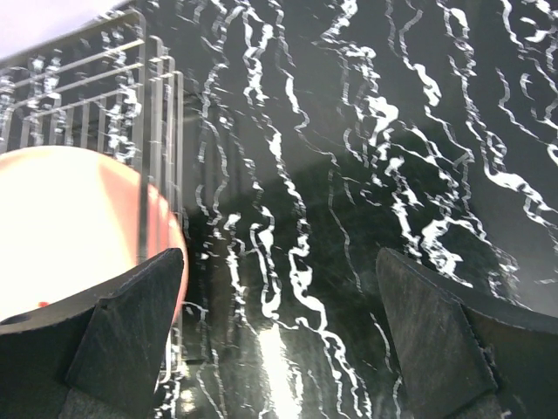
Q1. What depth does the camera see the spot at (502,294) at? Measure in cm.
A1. 30.0 centimetres.

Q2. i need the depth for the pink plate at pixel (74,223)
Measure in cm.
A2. 30.3 centimetres.

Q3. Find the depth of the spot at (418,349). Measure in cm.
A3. 10.5 centimetres.

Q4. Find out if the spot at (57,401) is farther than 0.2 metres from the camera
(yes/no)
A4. No.

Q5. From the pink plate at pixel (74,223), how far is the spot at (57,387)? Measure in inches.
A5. 10.8 inches.

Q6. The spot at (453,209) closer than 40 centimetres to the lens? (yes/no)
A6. Yes.

